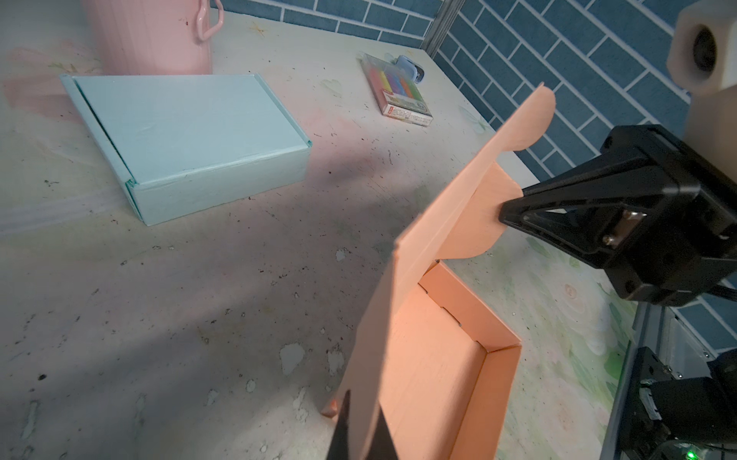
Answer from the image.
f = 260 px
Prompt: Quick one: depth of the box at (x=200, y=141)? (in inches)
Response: roughly 8.2 in

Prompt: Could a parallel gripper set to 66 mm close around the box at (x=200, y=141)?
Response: no

